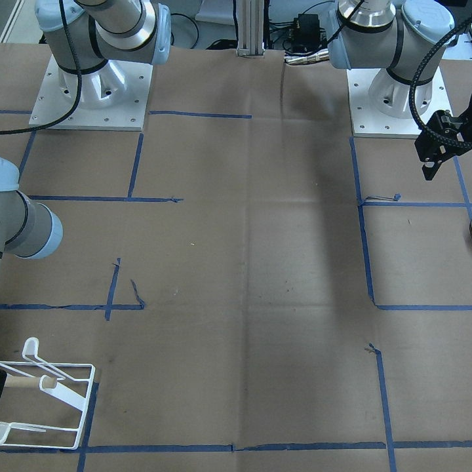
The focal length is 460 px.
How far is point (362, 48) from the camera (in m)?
0.93
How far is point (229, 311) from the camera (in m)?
0.85
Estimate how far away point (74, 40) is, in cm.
91.9
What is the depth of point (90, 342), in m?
0.81
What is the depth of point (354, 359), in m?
0.81
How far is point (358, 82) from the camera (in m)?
1.15
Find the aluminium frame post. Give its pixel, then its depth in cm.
(250, 13), 109.0 cm
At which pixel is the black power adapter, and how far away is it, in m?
(306, 25), 2.235 m
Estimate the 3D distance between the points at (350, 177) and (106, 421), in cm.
67.8
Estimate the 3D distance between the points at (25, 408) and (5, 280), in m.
0.25
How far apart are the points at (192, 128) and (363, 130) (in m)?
0.40
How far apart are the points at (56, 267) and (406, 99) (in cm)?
83.4
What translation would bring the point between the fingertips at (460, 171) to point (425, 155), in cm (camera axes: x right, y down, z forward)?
-6.5, -0.9, -6.2
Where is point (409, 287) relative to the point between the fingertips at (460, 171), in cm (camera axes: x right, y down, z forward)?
1.7, 18.2, 29.9
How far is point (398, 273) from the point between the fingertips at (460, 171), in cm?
35.2
